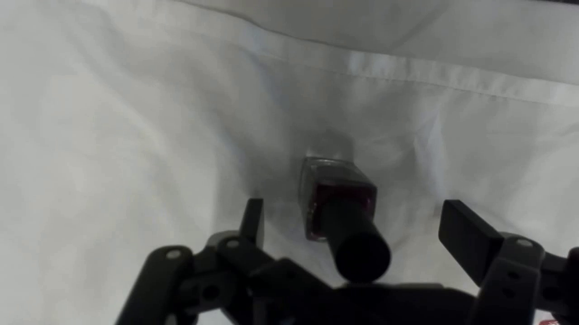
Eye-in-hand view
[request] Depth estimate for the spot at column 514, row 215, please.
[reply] roughly 18.4 cm
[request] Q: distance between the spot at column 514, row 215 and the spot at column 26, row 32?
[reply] roughly 26.4 cm
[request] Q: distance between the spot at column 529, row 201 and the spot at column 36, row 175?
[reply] roughly 26.2 cm
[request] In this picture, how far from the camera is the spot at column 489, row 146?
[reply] roughly 17.4 cm
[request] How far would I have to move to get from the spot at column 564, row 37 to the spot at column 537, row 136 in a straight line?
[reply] roughly 4.9 cm
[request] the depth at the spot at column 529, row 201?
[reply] roughly 18.2 cm
